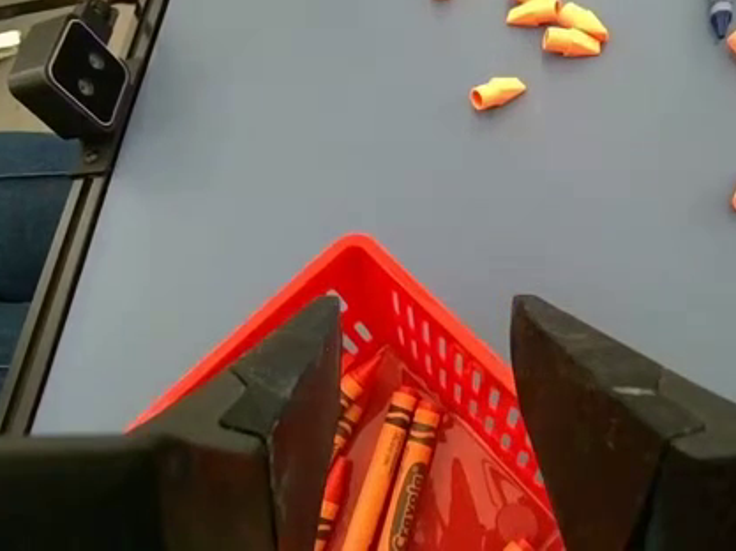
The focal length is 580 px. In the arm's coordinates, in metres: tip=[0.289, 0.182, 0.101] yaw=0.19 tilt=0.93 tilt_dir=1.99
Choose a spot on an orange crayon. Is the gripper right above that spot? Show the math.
Orange crayon: pixel (398, 419)
Spot straight below the gripper: (482, 418)
Gap right in the picture ≈ -0.030 m
Gap up in the picture ≈ 0.005 m
Picture right, in the arm's axes = (cos(yaw), sin(yaw)) = (cos(0.19), sin(0.19)) = (0.982, 0.189)
Picture up, in the arm's axes = (-sin(yaw), cos(yaw)) = (-0.189, 0.982)
Move = gap right × picture right + gap up × picture up = -0.030 × (0.982, 0.189) + 0.005 × (-0.189, 0.982) = (-0.030, -0.001) m
New position = tip + move = (0.289, 0.182) + (-0.030, -0.001) = (0.259, 0.181) m
Distance to move = √((-0.030)² + (-0.001)²) = 0.030 m
Lined up (within 0.02 m)? 0.030 ≥ 0.02, so no
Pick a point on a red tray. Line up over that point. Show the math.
Red tray: pixel (488, 509)
Spot straight below the gripper: (482, 418)
Gap right in the picture ≈ -0.003 m
Gap up in the picture ≈ -0.022 m
Picture right, in the arm's axes = (cos(yaw), sin(yaw)) = (cos(0.19), sin(0.19)) = (0.982, 0.189)
Picture up, in the arm's axes = (-sin(yaw), cos(yaw)) = (-0.189, 0.982)
Move = gap right × picture right + gap up × picture up = -0.003 × (0.982, 0.189) + (-0.022) × (-0.189, 0.982) = (0.001, -0.022) m
New position = tip + move = (0.289, 0.182) + (0.001, -0.022) = (0.290, 0.160) m
Distance to move = √(0.001² + (-0.022)²) = 0.022 m
Lined up to begin with (within 0.02 m)? 0.022 ≥ 0.02, so no
